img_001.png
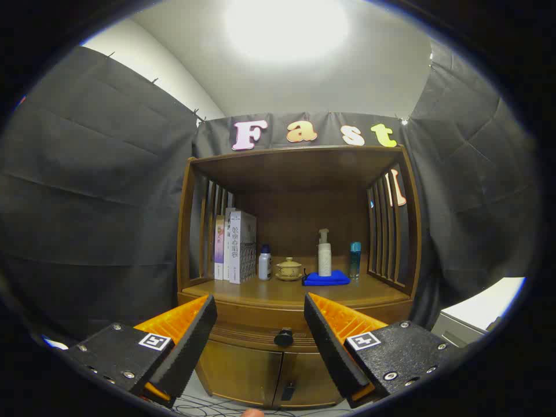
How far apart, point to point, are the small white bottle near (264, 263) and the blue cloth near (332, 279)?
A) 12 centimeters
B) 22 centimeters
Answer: B
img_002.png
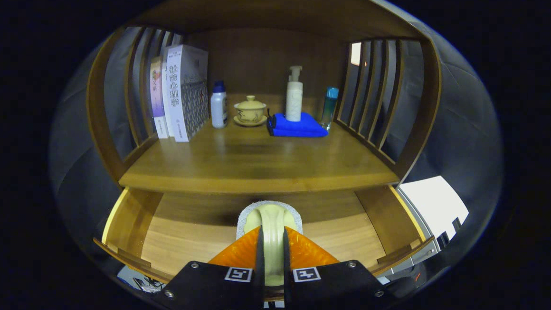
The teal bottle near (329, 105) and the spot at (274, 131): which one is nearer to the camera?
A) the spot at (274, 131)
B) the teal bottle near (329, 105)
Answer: A
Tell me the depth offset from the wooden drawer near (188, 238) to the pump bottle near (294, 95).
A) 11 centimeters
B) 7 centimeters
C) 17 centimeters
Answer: C
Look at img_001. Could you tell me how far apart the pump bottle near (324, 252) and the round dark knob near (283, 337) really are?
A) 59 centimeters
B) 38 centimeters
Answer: B
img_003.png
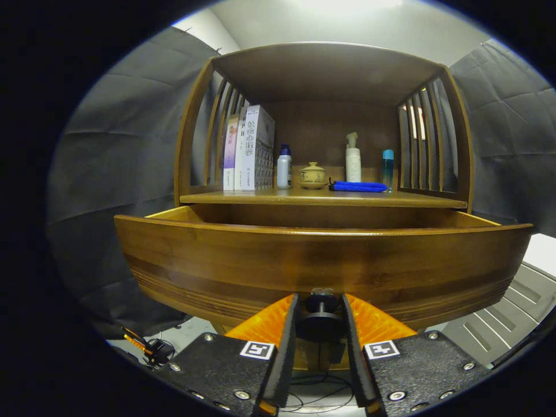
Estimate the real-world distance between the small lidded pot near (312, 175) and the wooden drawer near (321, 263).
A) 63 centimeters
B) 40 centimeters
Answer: B
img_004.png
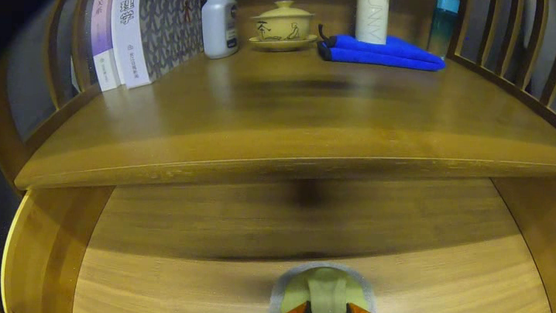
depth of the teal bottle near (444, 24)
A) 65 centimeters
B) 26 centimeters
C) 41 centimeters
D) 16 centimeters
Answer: B
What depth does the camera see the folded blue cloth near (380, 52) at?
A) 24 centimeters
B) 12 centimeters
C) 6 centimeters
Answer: A
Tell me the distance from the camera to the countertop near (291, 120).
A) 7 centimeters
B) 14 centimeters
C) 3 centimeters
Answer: B
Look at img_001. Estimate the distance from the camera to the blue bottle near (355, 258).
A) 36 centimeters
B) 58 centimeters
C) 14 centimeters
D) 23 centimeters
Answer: B
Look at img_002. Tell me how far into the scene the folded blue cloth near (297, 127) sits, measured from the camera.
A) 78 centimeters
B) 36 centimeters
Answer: B
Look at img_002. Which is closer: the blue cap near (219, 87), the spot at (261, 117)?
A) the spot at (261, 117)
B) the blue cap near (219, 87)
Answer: B
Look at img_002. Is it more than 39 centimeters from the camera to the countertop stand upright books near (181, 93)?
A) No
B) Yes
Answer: A
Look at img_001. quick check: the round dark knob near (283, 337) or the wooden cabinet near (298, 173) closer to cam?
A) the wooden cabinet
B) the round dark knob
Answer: B
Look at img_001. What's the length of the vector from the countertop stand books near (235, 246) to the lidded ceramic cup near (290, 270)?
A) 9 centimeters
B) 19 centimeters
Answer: B
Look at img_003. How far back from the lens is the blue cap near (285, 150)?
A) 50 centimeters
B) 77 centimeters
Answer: A
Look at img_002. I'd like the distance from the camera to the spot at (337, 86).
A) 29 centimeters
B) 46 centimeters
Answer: B
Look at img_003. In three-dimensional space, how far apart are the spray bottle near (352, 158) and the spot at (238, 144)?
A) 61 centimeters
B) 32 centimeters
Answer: B
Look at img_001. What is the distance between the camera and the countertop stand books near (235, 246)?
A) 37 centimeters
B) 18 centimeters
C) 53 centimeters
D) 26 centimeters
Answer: C
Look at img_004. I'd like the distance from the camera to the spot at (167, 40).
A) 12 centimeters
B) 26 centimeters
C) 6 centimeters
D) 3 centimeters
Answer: B
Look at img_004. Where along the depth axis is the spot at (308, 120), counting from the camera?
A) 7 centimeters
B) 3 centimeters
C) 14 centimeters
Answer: C
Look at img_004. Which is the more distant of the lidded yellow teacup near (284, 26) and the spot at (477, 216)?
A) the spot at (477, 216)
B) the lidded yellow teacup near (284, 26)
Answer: B
